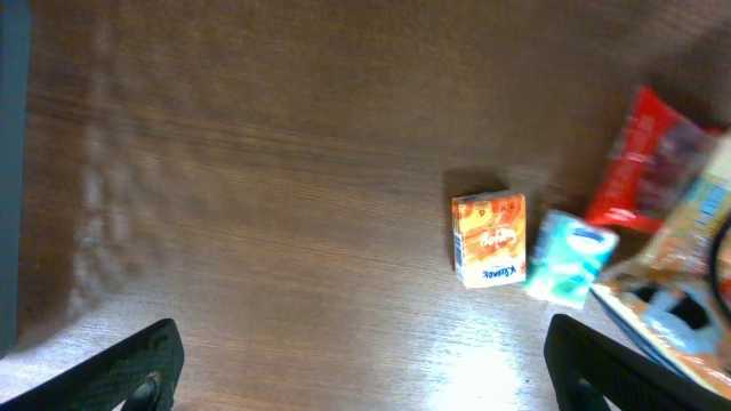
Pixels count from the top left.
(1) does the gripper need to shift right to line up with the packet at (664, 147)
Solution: yes
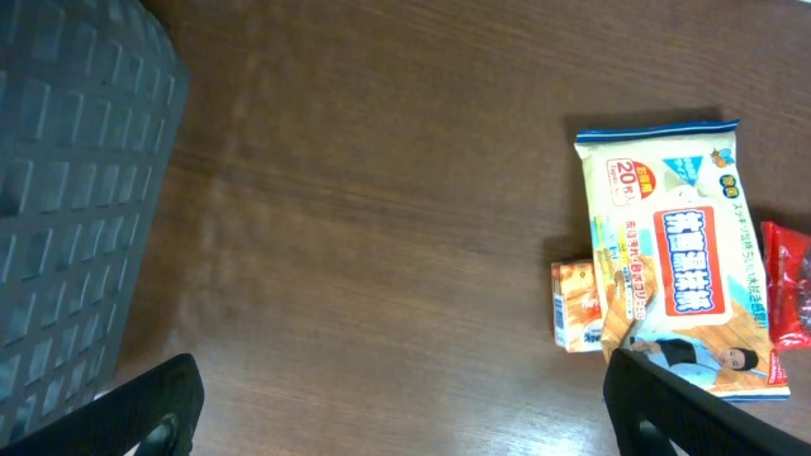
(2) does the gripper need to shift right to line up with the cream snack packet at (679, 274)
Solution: yes
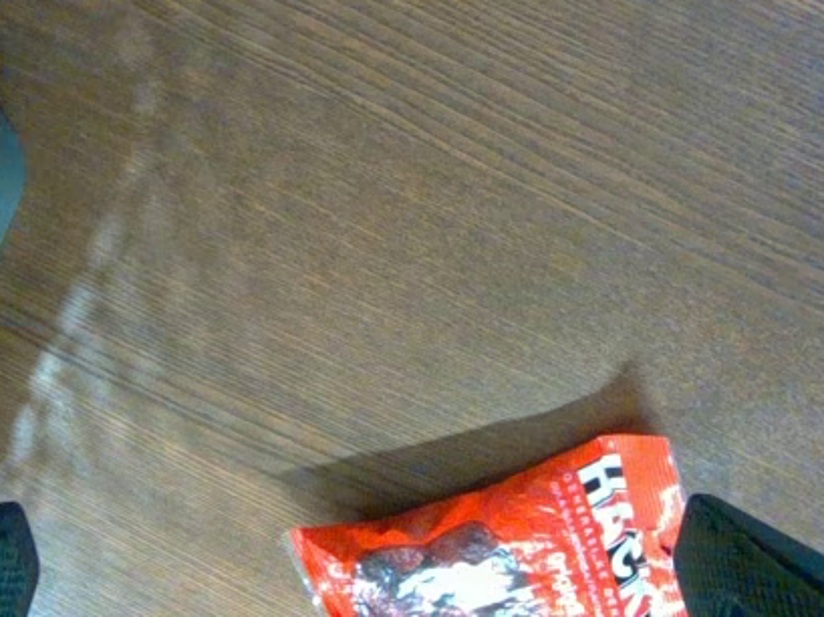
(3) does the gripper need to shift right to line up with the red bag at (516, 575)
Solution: yes
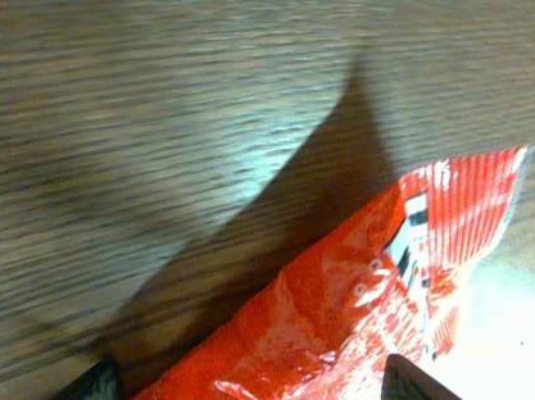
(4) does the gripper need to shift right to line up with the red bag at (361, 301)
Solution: yes
